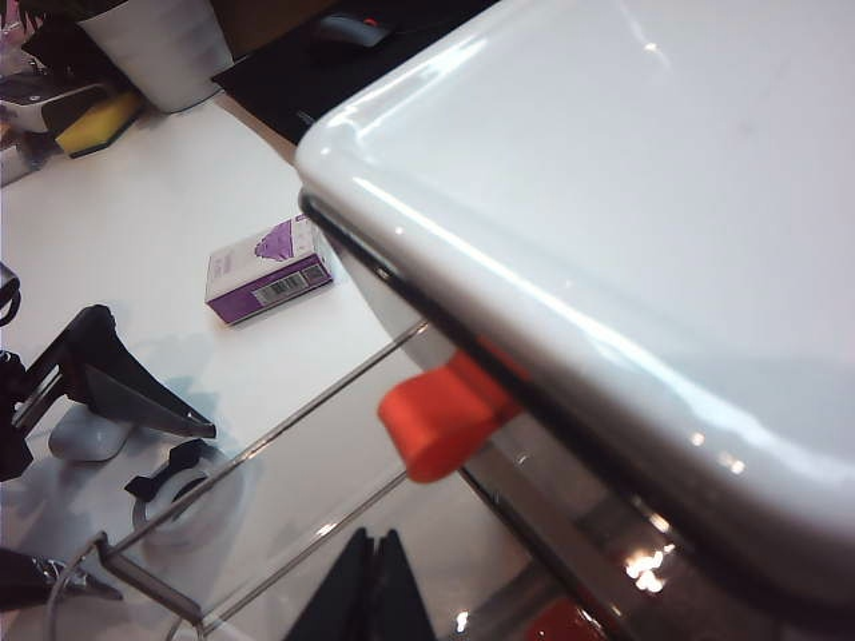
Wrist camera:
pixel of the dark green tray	Not found.
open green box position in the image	Open green box not visible.
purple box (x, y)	x=269, y=271
